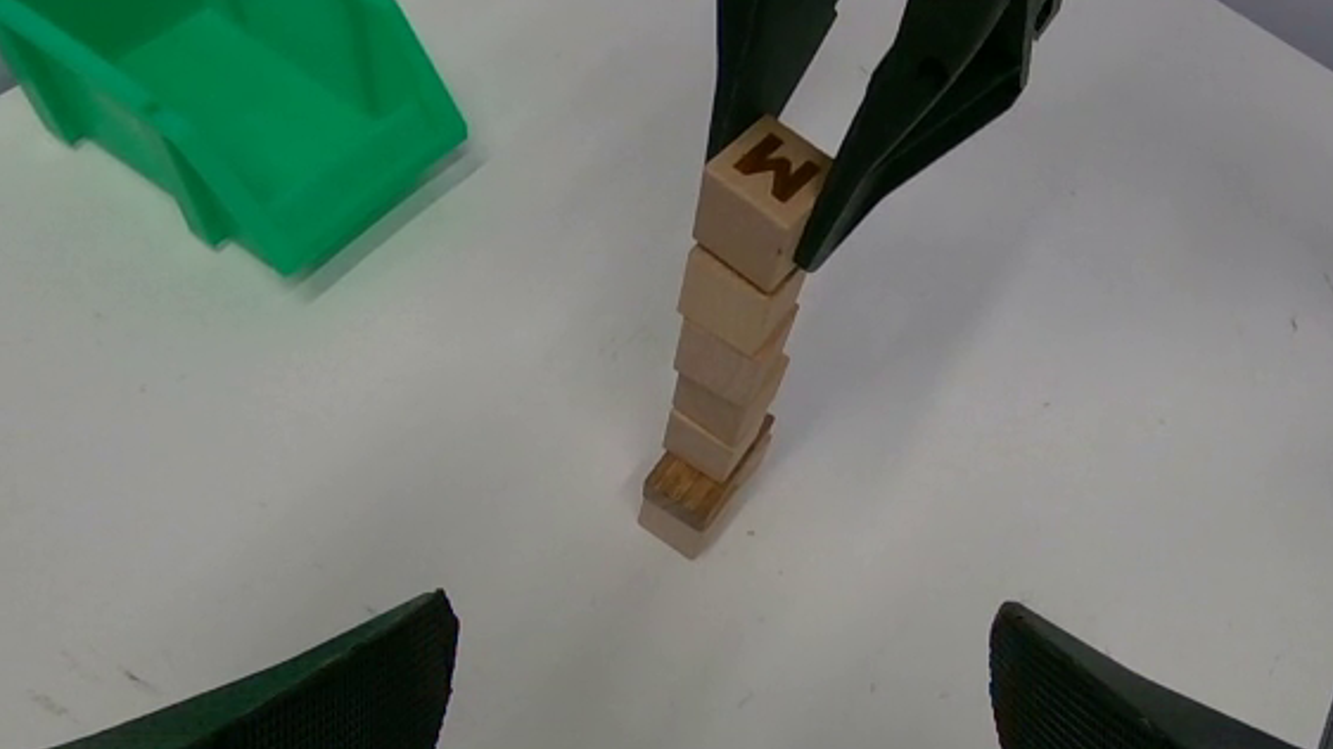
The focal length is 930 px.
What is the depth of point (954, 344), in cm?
49.7
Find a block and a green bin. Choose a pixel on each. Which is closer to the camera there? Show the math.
Block: at (760, 193), depth: about 25.0 cm
Green bin: at (264, 84), depth: about 47.1 cm
Compare the depths: 25.0 < 47.1
Answer: block
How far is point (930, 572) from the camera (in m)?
0.435
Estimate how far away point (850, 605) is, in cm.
41.9
